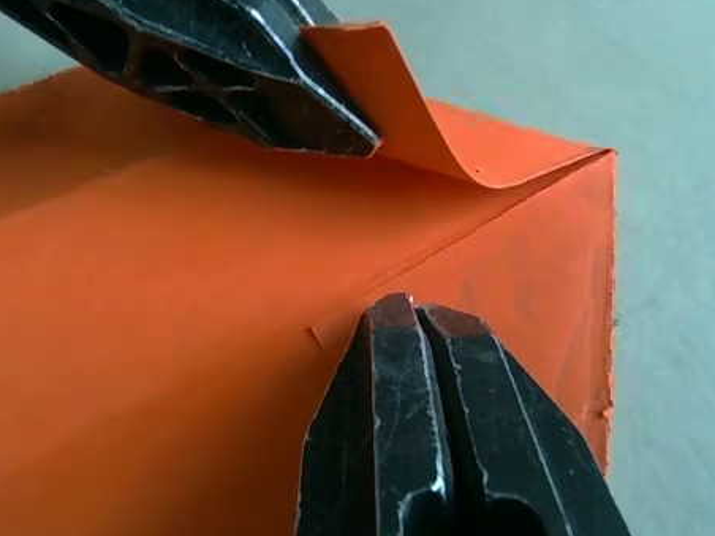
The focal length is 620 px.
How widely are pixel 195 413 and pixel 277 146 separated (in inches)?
1.81

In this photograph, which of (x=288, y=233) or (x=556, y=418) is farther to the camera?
(x=288, y=233)

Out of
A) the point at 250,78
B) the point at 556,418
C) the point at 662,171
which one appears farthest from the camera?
the point at 662,171

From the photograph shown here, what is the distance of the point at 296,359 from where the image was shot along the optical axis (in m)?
0.103

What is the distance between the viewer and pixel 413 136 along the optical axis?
4.11 inches

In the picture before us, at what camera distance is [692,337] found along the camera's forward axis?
0.353 ft

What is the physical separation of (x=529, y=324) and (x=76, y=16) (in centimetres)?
9.0

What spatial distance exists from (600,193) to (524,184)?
0.050ft

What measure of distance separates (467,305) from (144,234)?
0.191 feet

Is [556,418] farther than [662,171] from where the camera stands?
No

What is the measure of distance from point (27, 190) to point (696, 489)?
0.125 meters

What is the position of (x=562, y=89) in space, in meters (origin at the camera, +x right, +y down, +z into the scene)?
(0.046, -0.040, 0.137)

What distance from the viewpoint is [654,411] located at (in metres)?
0.101

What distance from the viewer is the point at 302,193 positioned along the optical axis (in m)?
0.117

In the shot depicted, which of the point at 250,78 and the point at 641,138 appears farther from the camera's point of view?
the point at 641,138

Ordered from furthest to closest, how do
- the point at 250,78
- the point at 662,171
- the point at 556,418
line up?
the point at 662,171 > the point at 250,78 > the point at 556,418

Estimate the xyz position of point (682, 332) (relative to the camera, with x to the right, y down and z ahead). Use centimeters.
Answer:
(5.8, 1.1, 10.8)

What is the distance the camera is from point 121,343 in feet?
0.337

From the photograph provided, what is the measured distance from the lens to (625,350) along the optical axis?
106 mm

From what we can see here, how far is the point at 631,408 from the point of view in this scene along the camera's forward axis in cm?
10.1

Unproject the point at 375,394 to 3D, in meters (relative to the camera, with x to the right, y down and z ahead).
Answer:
(0.002, 0.014, 0.069)

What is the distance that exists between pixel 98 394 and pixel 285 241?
3.9cm

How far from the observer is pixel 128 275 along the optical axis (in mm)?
108
